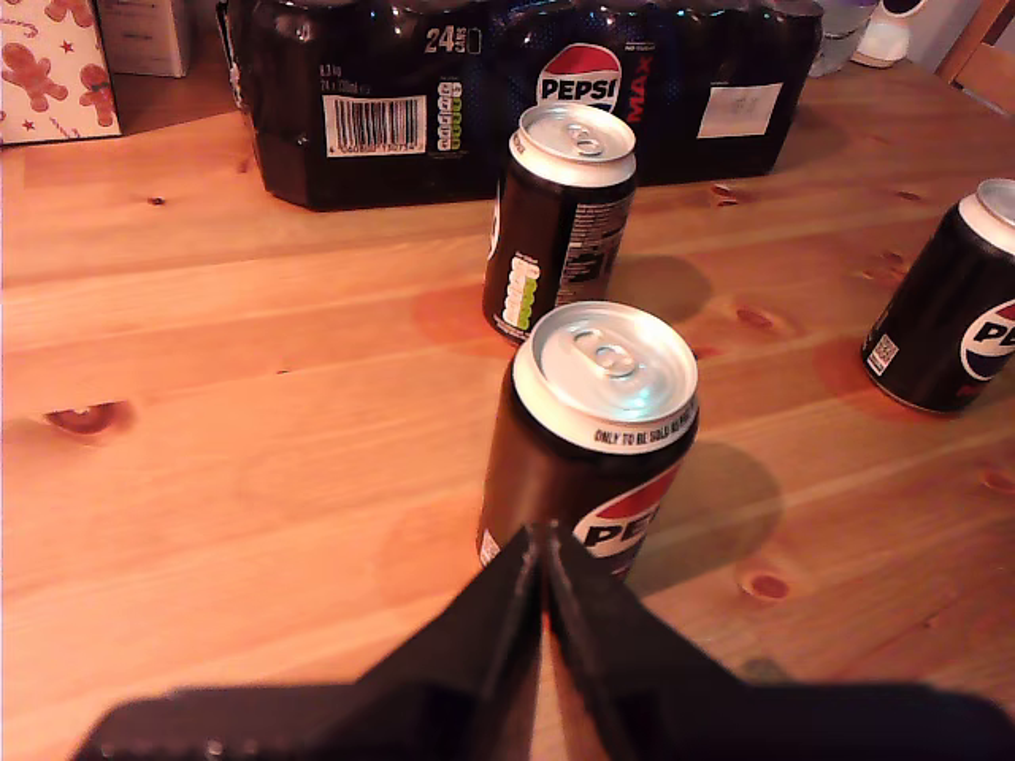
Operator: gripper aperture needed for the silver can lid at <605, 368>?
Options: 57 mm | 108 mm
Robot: 57 mm
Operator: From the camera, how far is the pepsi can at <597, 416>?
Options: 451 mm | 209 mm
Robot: 209 mm
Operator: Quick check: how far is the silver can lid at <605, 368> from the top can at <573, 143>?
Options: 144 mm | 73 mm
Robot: 144 mm
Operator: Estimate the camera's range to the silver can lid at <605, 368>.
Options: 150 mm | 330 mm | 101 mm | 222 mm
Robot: 222 mm
